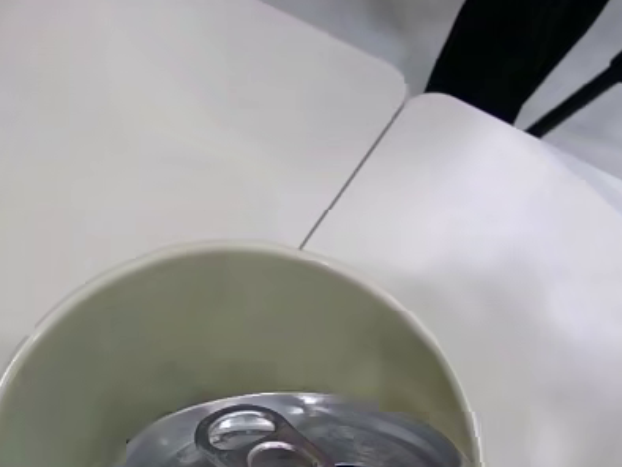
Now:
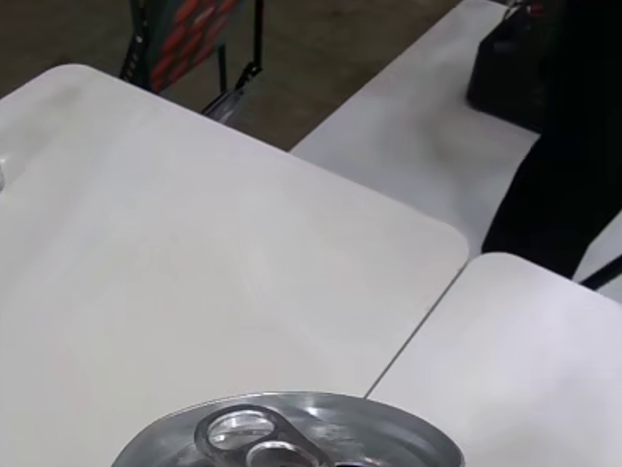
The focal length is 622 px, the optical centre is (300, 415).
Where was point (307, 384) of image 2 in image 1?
[252, 225]
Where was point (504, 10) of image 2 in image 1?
out of view
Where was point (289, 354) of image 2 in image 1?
[234, 196]
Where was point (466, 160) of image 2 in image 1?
[406, 1]
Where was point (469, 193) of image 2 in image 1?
[409, 40]
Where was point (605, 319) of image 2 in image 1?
[534, 158]
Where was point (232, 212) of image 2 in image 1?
[166, 49]
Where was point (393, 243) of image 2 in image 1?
[333, 83]
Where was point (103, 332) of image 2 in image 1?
[44, 177]
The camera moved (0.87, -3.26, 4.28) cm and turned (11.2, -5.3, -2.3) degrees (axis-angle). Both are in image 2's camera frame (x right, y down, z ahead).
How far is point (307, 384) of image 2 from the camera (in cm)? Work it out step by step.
Same point in image 1: (252, 225)
Lens distortion: small
With the camera's turn undone = (252, 225) rotated by (-11.2, 5.3, 2.3) degrees = (316, 352)
Parallax in y = 352 - 384 = -32 px
Pixels from centre = 352 - 415 = -63 px
Depth = (focal length * move down - pixels from centre * move ahead) / parallax = (622 * (-3.26) - (-63) * 4.28) / (-32) = (-2027.72 - (-269.64)) / (-32) = -1758.08 / (-32) = 54.9 cm
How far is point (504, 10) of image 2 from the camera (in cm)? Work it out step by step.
Same point in image 1: out of view, so can't triangulate
Depth ≈ 270.5 cm
